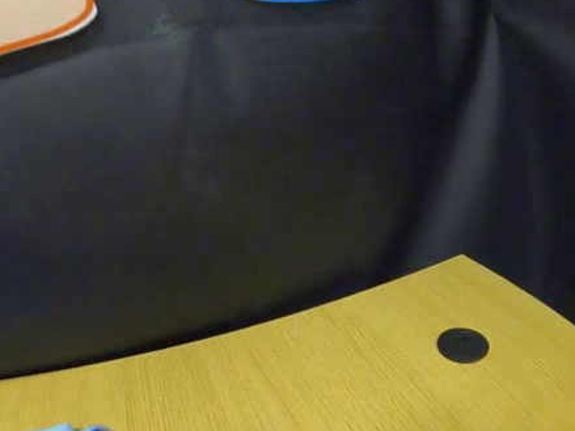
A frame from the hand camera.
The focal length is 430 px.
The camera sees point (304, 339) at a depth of three hundred ninety-nine millimetres.
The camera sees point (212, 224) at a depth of three hundred seventy-four millimetres.
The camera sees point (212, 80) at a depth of three hundred thirty-eight millimetres.
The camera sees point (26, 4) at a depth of two hundred forty-two millimetres.
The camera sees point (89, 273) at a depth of three hundred twenty-six millimetres.
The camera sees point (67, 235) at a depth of three hundred five millimetres.
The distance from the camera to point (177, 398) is three hundred eighteen millimetres.
